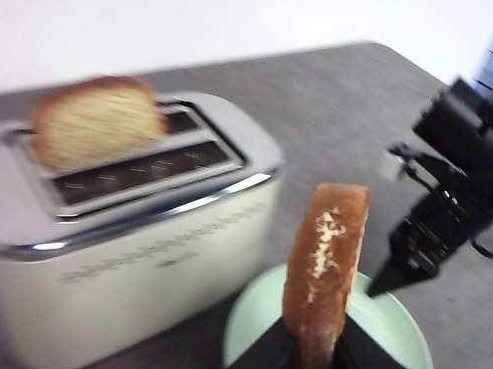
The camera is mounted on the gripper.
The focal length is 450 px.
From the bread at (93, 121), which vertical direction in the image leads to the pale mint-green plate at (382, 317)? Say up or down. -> down
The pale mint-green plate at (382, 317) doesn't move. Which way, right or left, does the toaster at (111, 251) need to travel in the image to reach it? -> right
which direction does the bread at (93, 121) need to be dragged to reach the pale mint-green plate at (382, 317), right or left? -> right
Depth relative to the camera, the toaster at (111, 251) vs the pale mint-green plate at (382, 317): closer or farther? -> closer
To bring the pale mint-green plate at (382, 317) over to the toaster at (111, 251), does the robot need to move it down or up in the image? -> up
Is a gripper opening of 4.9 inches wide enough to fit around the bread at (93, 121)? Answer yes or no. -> yes
